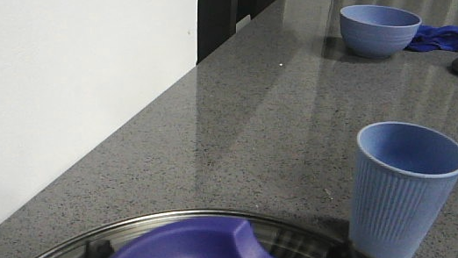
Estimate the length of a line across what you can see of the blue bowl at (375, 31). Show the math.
Physical size ~ 13.1 cm
Opposite edges: (340, 27), (413, 36)
Size in pixels = sqrt((413 - 340)**2 + (36 - 27)**2) = 74 px
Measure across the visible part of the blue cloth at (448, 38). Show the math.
Physical size ~ 5.5 cm
Opposite edges: (448, 25), (448, 50)
Size in pixels = 50 - 25 = 25 px
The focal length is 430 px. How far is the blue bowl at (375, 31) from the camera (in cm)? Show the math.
Depth = focal length * physical size / size in pixels = 430 * 13.1 / 74 = 76.1 cm
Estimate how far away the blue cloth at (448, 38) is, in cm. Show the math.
Depth = focal length * physical size / size in pixels = 430 * 5.5 / 25 = 94.6 cm
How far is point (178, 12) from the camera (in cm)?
65.2
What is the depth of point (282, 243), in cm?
20.2
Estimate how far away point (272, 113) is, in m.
0.620
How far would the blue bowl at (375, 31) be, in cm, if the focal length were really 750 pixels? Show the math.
Depth = focal length * physical size / size in pixels = 750 * 13.1 / 74 = 132.8 cm
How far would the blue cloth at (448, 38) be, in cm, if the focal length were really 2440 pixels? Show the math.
Depth = focal length * physical size / size in pixels = 2440 * 5.5 / 25 = 536.8 cm
